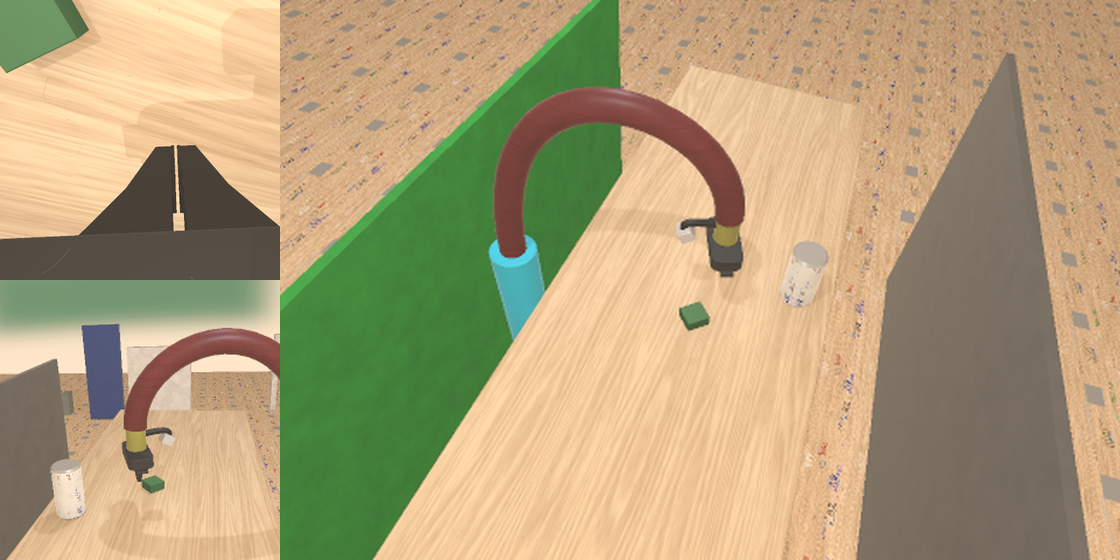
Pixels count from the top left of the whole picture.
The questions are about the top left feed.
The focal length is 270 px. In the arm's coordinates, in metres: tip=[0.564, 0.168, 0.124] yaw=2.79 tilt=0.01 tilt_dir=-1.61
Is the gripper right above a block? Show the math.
Block: pixel (14, 10)
Spot straight below the gripper: (173, 88)
Offset right in the picture: about -0.067 m
Offset up in the picture: about 0.048 m
Picture right, in the arm's axes = (cos(yaw), sin(yaw)) = (cos(2.79), sin(2.79)) = (-0.939, 0.344)
Picture up, in the arm's axes = (-sin(yaw), cos(yaw)) = (-0.344, -0.939)
Move = offset right * picture right + offset up * picture up = -0.067 * (-0.939, 0.344) + 0.048 * (-0.344, -0.939) = (0.046, -0.068) m
Target = tip + move = (0.564, 0.168) + (0.046, -0.068) = (0.610, 0.100) m
Distance to move = sqrt(0.046^2 + (-0.068)^2) = 0.082 m
Lined up (within 0.02 m)? 0.082 >= 0.02, so no
